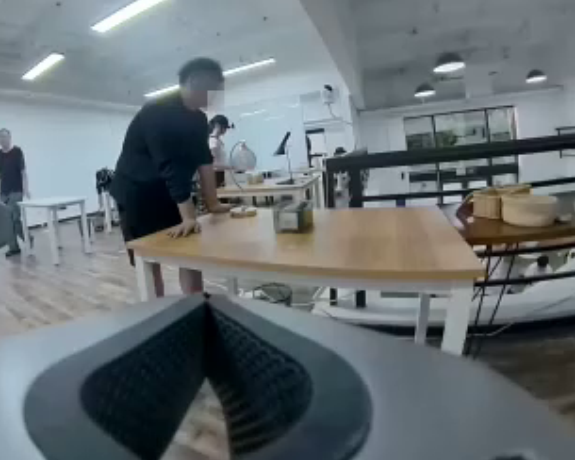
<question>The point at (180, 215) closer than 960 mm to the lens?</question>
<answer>No</answer>
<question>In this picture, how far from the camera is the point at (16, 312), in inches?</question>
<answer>Looks like 66 in.</answer>
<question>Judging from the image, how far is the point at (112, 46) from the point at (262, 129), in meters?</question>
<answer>Looks like 3.57 m.</answer>
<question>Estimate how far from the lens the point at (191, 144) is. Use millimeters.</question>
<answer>I'd estimate 1344 mm.</answer>
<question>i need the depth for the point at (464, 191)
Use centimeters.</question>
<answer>152 cm or so.</answer>
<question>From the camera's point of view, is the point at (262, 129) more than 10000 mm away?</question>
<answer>No</answer>
